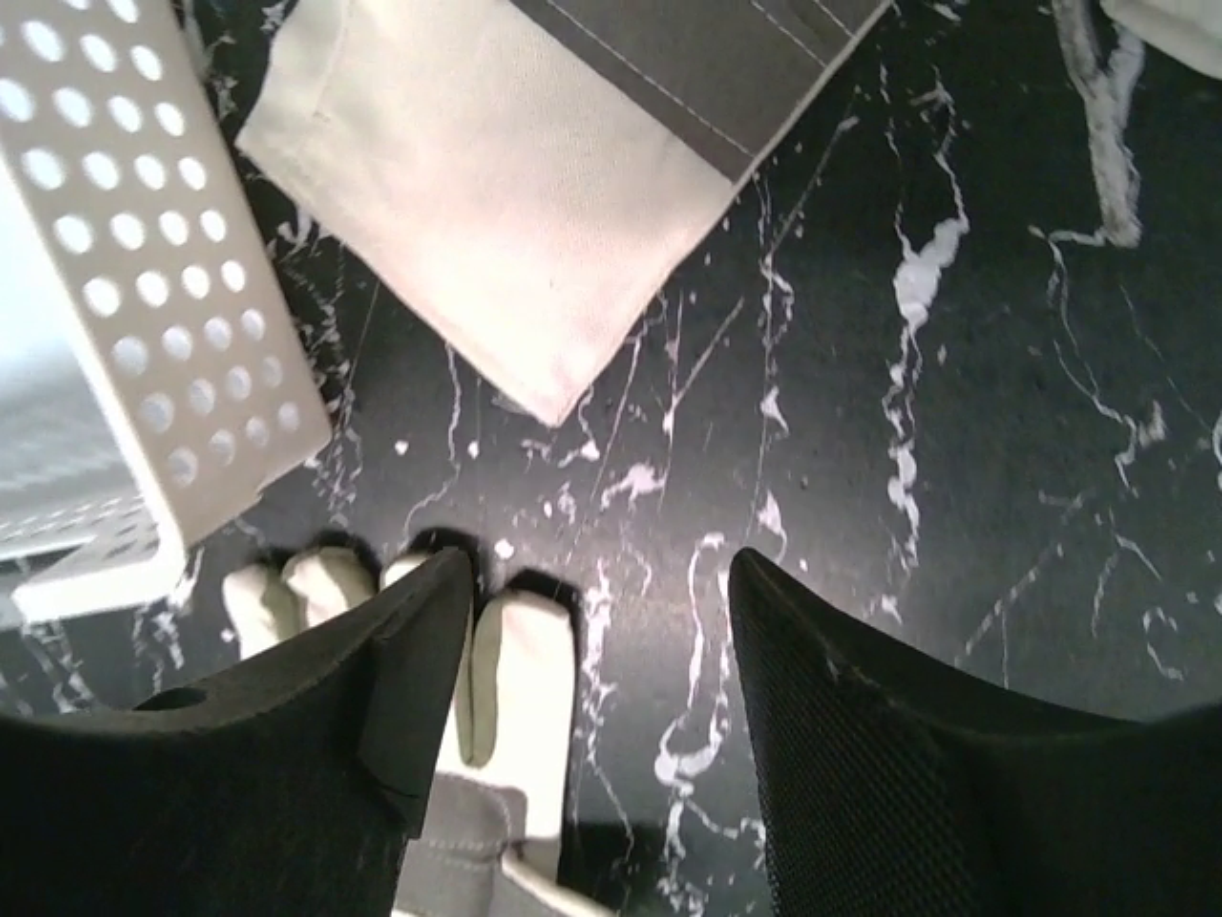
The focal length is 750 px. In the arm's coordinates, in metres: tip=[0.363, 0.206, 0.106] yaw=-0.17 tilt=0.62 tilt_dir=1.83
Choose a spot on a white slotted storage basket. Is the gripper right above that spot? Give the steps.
White slotted storage basket: pixel (159, 400)
Spot straight below the gripper: (683, 449)
Offset right in the picture ≈ -0.117 m
Offset up in the picture ≈ 0.022 m
Picture right, in the arm's axes = (cos(yaw), sin(yaw)) = (cos(-0.17), sin(-0.17)) = (0.986, -0.169)
Picture up, in the arm's axes = (-sin(yaw), cos(yaw)) = (0.169, 0.986)
Move = offset right · picture right + offset up · picture up = -0.117 · (0.986, -0.169) + 0.022 · (0.169, 0.986) = (-0.112, 0.041) m
Target = tip + move = (0.363, 0.206) + (-0.112, 0.041) = (0.251, 0.247) m
Length of the move = √((-0.112)² + 0.041²) = 0.119 m
Lined up (within 0.02 m)? 0.119 ≥ 0.02, so no
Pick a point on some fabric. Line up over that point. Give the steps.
Fabric: pixel (524, 205)
Spot straight below the gripper: (683, 449)
Offset right in the picture ≈ -0.047 m
Offset up in the picture ≈ 0.070 m
Picture right, in the arm's axes = (cos(yaw), sin(yaw)) = (cos(-0.17), sin(-0.17)) = (0.986, -0.169)
Picture up, in the arm's axes = (-sin(yaw), cos(yaw)) = (0.169, 0.986)
Move = offset right · picture right + offset up · picture up = -0.047 · (0.986, -0.169) + 0.070 · (0.169, 0.986) = (-0.035, 0.077) m
Target = tip + move = (0.363, 0.206) + (-0.035, 0.077) = (0.328, 0.283) m
Length of the move = √((-0.035)² + 0.077²) = 0.085 m
Lined up before moving (within 0.02 m)? 0.085 ≥ 0.02, so no
